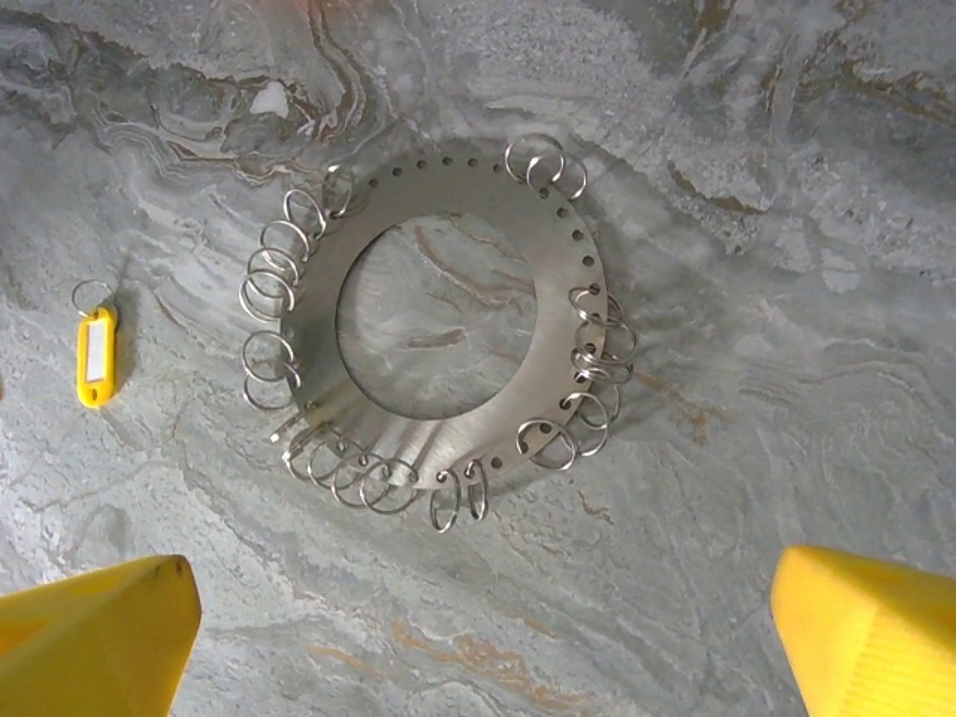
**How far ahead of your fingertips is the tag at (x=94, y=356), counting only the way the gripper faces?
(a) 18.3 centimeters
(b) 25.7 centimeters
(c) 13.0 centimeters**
a

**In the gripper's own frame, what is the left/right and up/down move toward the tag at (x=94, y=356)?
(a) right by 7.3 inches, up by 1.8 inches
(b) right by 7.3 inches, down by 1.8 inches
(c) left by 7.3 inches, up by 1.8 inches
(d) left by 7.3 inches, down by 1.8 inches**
d

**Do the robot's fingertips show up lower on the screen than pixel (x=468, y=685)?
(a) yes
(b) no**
b

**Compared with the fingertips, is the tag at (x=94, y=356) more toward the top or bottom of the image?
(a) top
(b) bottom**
a

